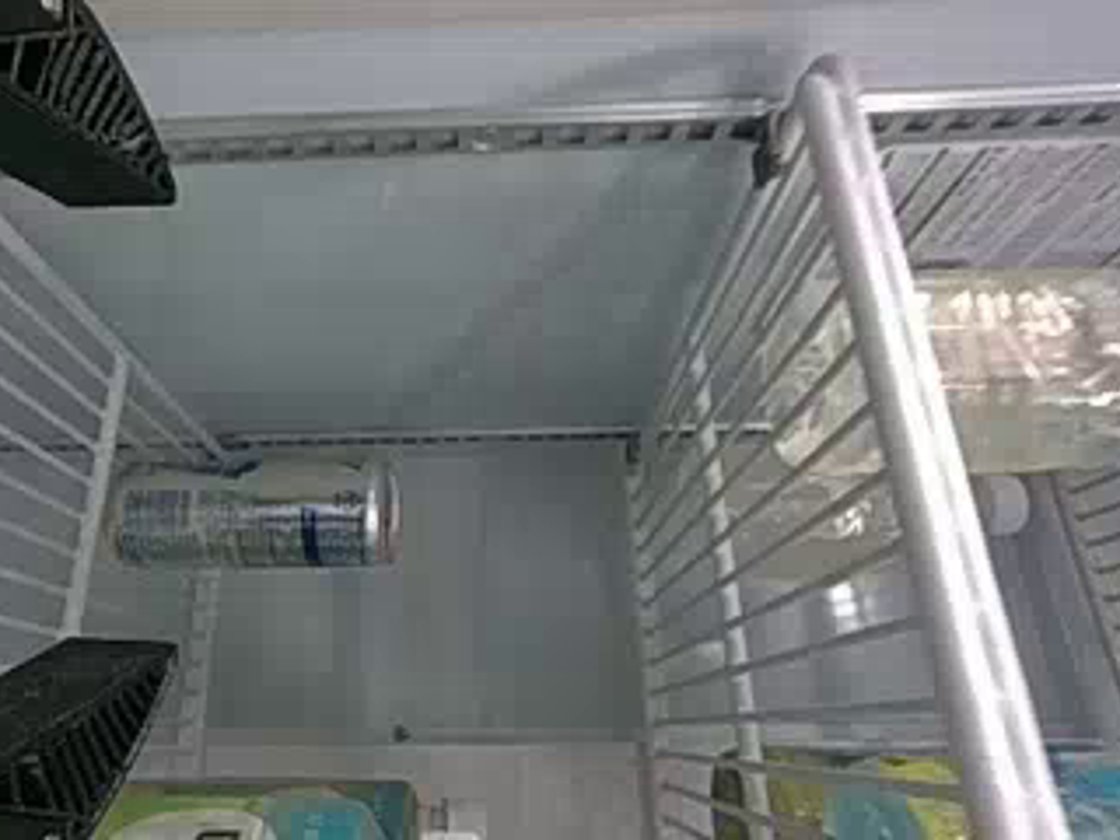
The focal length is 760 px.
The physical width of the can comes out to 0.046 m.
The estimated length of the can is 0.136 m.
